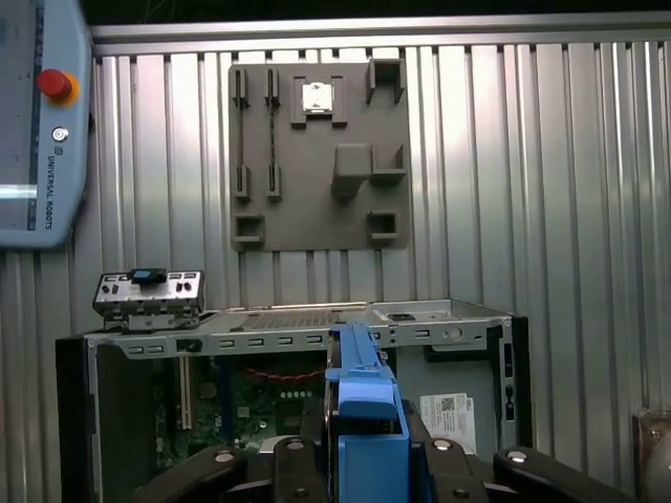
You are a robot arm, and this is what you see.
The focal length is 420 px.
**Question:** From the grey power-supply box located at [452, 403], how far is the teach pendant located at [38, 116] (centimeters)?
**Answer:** Straight line: 51.2 cm.

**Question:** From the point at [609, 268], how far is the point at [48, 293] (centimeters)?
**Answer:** Straight line: 66.9 cm.

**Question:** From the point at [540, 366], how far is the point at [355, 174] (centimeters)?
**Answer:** Straight line: 34.0 cm.

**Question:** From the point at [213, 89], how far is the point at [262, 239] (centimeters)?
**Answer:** Straight line: 18.9 cm.

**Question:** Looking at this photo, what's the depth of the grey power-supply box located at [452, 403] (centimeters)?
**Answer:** Roughly 33.0 cm.

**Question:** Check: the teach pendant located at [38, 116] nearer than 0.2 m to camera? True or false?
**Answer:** false

